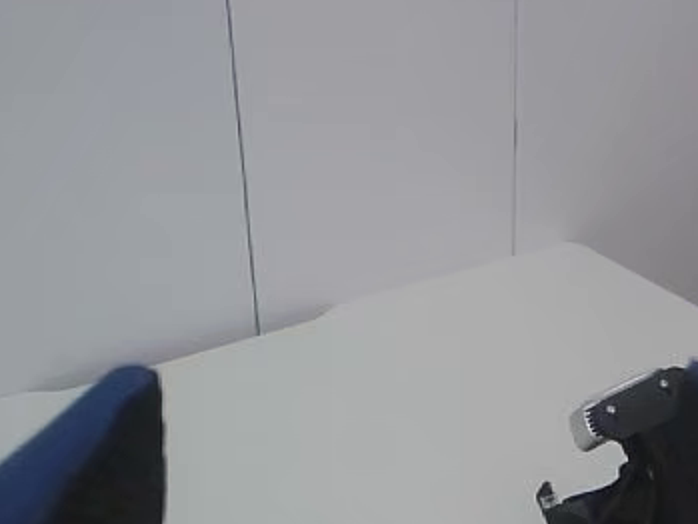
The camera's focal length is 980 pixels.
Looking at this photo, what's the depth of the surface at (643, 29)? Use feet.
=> Somewhere near 4.5 ft.
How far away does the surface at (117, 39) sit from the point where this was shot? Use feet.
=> The surface at (117, 39) sits about 3.5 ft away.
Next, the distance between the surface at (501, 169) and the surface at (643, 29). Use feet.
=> It's about 0.9 ft.
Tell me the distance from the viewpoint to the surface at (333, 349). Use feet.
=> I'd estimate 4.0 ft.
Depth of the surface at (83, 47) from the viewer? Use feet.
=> 3.4 ft from the camera.
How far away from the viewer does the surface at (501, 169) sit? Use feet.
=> 4.4 ft or so.
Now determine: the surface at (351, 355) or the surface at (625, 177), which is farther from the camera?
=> The surface at (625, 177) is the farther one.
